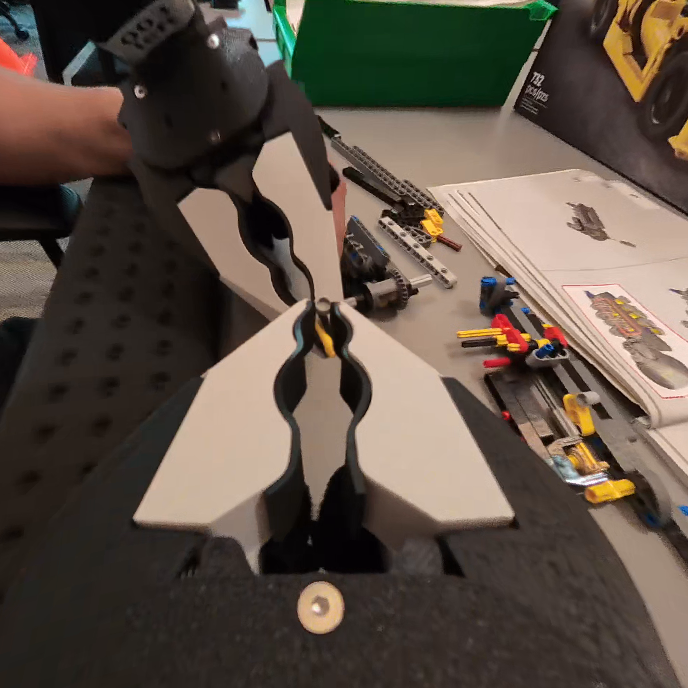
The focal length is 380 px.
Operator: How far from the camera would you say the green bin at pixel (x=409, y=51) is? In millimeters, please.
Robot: The green bin at pixel (x=409, y=51) sits about 428mm away.
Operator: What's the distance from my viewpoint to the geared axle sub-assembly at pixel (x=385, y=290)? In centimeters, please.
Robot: About 24.4cm.
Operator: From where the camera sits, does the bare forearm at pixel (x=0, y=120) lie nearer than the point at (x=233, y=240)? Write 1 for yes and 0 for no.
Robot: 0
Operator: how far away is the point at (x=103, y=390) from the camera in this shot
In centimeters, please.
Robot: The point at (x=103, y=390) sits about 18.0cm away.
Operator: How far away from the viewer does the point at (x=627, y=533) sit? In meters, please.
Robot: Estimated at 0.190m.
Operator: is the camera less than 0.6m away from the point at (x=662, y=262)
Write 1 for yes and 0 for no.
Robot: 1
